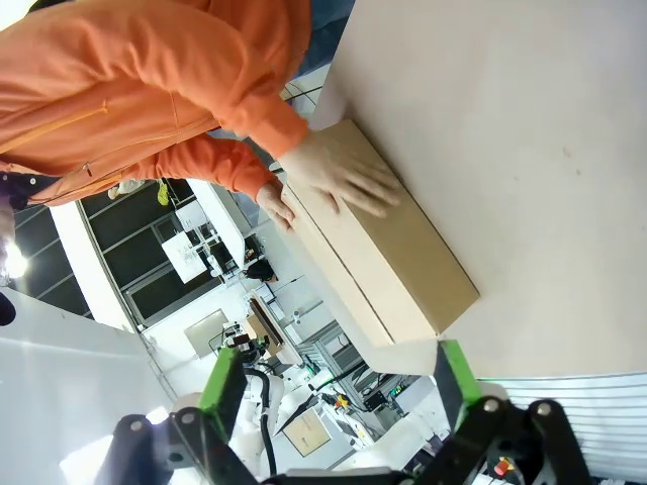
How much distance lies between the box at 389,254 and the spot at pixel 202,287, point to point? 565.5 cm
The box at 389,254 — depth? 49.9 cm
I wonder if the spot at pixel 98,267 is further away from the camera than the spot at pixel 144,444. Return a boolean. true
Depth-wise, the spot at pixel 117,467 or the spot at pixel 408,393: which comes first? the spot at pixel 117,467
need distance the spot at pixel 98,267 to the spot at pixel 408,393 490.0 cm
